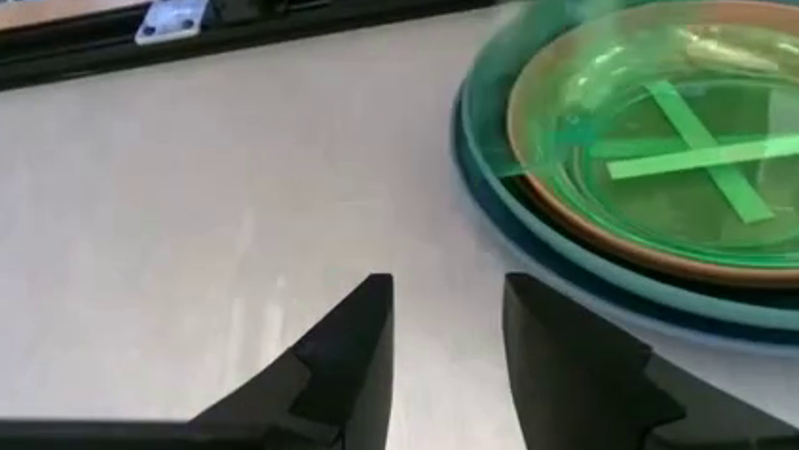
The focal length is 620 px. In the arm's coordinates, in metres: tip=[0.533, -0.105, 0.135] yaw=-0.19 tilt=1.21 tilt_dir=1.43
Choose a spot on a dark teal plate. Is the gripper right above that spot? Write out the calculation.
Dark teal plate: pixel (526, 213)
Where the gripper would land: below the picture
Gap right in the picture ~ 0.032 m
Gap up in the picture ~ 0.108 m
Picture right, in the arm's axes = (cos(yaw), sin(yaw)) = (cos(-0.19), sin(-0.19)) = (0.982, -0.189)
Picture up, in the arm's axes = (-sin(yaw), cos(yaw)) = (0.189, 0.982)
Move = gap right * picture right + gap up * picture up = 0.032 * (0.982, -0.189) + 0.108 * (0.189, 0.982) = (0.052, 0.100) m
Goal = tip + move = (0.533, -0.105) + (0.052, 0.100) = (0.585, -0.005) m
Distance to move = sqrt(0.052**2 + 0.100**2) = 0.113 m
Lined up (within 0.02 m)? 0.113 >= 0.02, so no
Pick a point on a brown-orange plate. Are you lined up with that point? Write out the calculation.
Brown-orange plate: pixel (763, 23)
Where the gripper would land: below the picture
Gap right in the picture ~ 0.169 m
Gap up in the picture ~ 0.214 m
Picture right, in the arm's axes = (cos(yaw), sin(yaw)) = (cos(-0.19), sin(-0.19)) = (0.982, -0.189)
Picture up, in the arm's axes = (-sin(yaw), cos(yaw)) = (0.189, 0.982)
Move = gap right * picture right + gap up * picture up = 0.169 * (0.982, -0.189) + 0.214 * (0.189, 0.982) = (0.206, 0.178) m
Goal = tip + move = (0.533, -0.105) + (0.206, 0.178) = (0.739, 0.073) m
Distance to move = sqrt(0.206**2 + 0.178**2) = 0.272 m
Lined up (within 0.02 m)? 0.272 >= 0.02, so no
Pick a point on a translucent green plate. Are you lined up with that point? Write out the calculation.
Translucent green plate: pixel (725, 156)
Where the gripper would land: below the picture
Gap right in the picture ~ 0.121 m
Gap up in the picture ~ 0.134 m
Picture right, in the arm's axes = (cos(yaw), sin(yaw)) = (cos(-0.19), sin(-0.19)) = (0.982, -0.189)
Picture up, in the arm's axes = (-sin(yaw), cos(yaw)) = (0.189, 0.982)
Move = gap right * picture right + gap up * picture up = 0.121 * (0.982, -0.189) + 0.134 * (0.189, 0.982) = (0.144, 0.109) m
Goal = tip + move = (0.533, -0.105) + (0.144, 0.109) = (0.677, 0.004) m
Distance to move = sqrt(0.144**2 + 0.109**2) = 0.181 m
Lined up (within 0.02 m)? 0.181 >= 0.02, so no
